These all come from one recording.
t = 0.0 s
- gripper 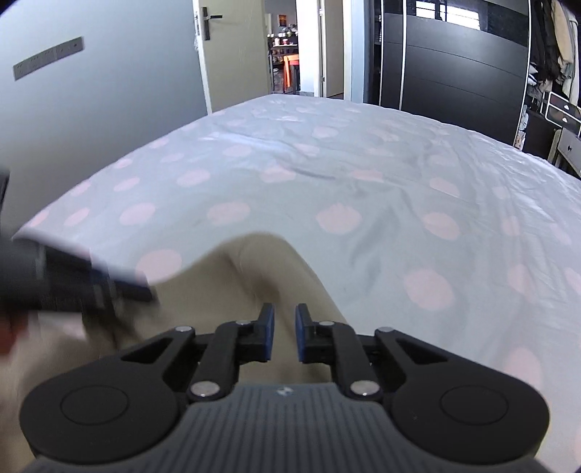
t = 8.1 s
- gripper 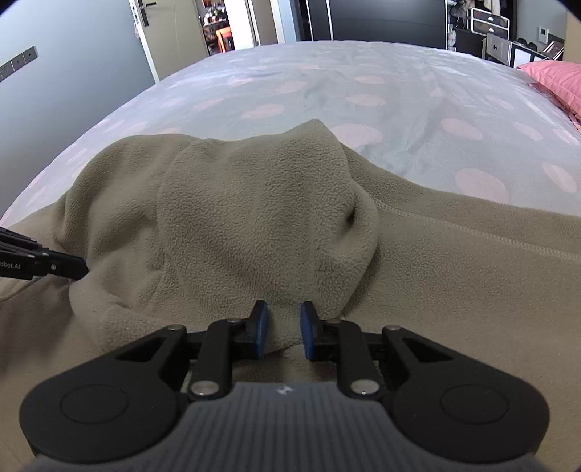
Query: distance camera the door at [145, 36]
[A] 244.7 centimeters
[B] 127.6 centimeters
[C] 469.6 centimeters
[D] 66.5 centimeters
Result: B
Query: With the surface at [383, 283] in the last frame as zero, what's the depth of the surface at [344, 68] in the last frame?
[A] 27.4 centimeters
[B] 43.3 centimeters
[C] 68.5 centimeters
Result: B
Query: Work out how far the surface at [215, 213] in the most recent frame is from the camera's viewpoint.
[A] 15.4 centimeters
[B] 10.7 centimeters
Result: A
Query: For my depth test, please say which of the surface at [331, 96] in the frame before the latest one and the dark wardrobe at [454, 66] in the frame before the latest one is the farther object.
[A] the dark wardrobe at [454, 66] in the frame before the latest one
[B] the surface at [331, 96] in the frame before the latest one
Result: B
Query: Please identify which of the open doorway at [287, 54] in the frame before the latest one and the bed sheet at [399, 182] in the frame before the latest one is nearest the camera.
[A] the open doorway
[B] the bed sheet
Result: B
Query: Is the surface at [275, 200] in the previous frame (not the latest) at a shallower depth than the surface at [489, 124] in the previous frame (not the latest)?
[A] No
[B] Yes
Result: B
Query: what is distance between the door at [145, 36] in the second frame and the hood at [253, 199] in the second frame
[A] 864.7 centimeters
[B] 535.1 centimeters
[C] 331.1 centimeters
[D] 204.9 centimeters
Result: D
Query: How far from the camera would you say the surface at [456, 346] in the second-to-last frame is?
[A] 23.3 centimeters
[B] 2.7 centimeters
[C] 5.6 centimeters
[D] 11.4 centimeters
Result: A
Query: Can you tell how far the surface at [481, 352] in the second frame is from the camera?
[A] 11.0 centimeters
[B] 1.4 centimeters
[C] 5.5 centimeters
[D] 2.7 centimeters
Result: A
